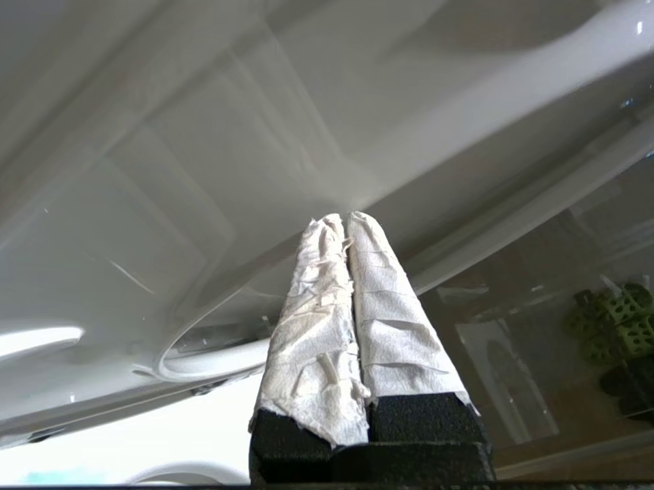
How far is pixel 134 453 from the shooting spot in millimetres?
342

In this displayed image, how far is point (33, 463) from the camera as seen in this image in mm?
282

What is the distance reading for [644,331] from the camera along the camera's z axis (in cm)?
115.6

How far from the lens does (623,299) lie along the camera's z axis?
116.6 cm

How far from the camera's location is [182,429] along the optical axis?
38.5 cm
